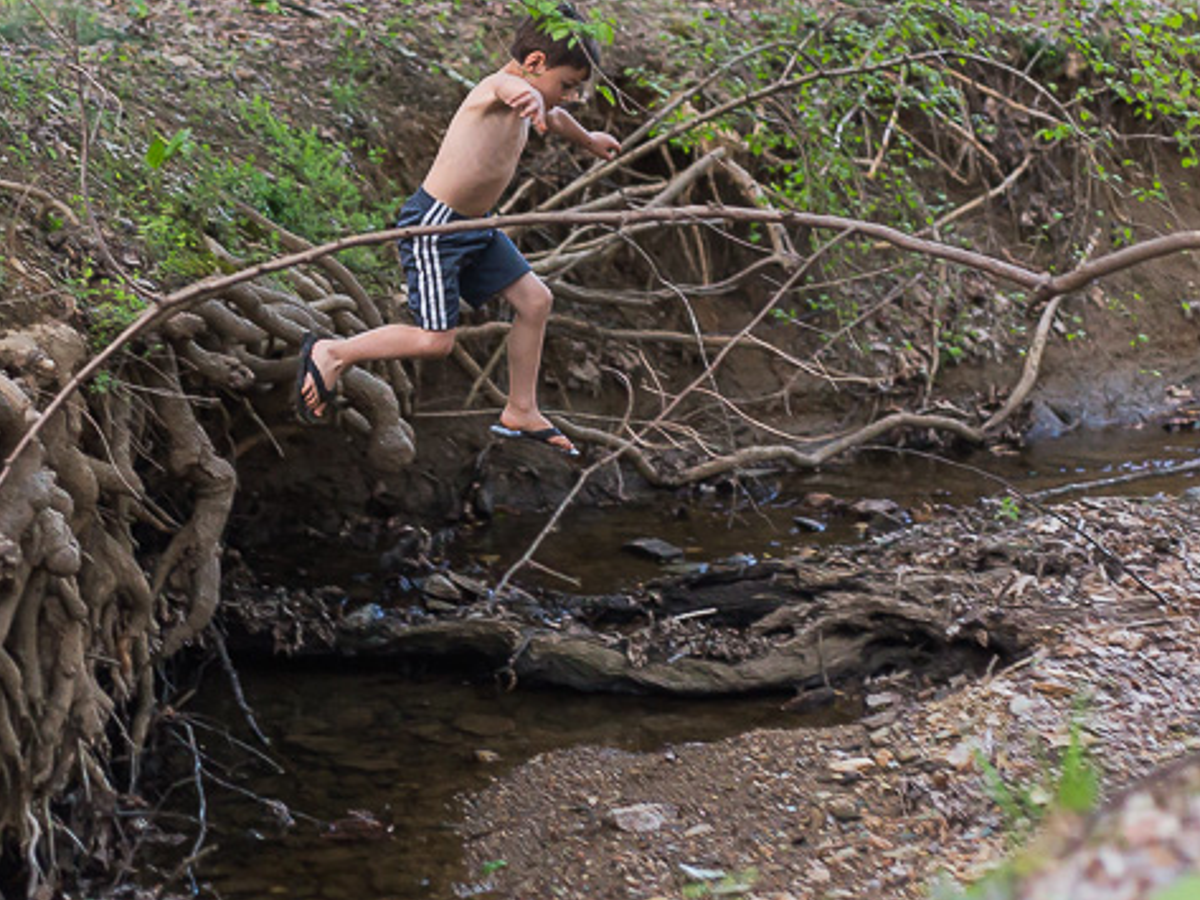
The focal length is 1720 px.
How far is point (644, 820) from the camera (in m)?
5.129
